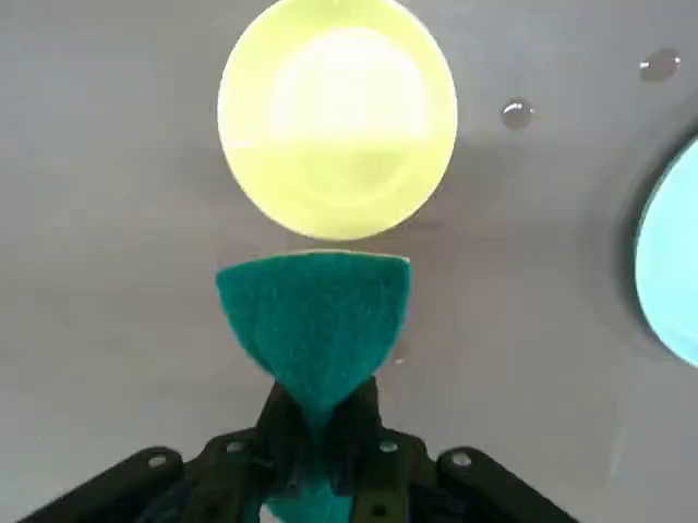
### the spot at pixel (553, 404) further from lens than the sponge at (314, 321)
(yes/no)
yes

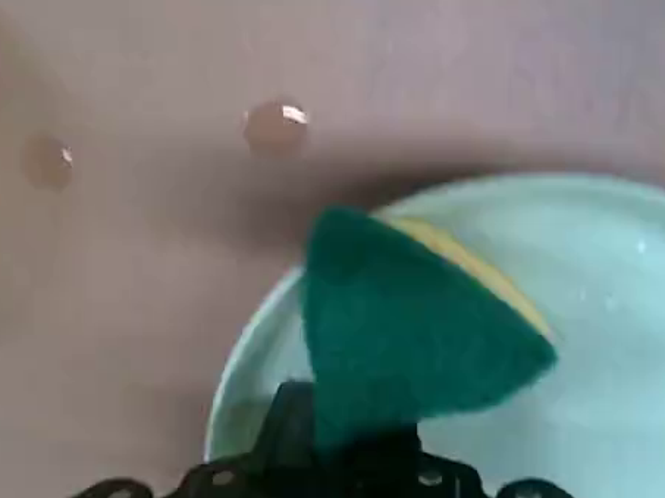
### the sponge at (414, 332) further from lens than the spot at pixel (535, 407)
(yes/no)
no

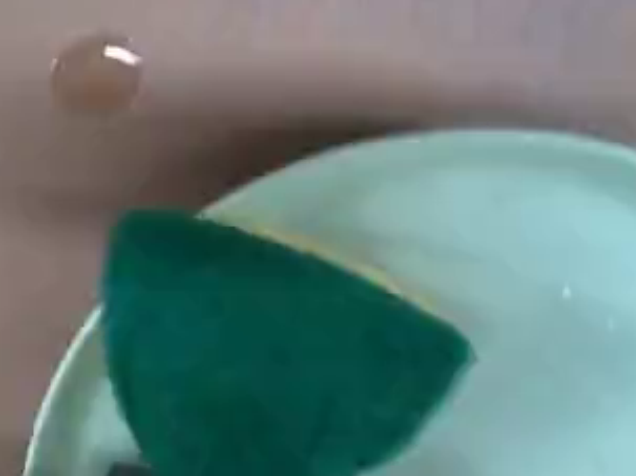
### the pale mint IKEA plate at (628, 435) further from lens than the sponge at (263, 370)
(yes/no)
yes

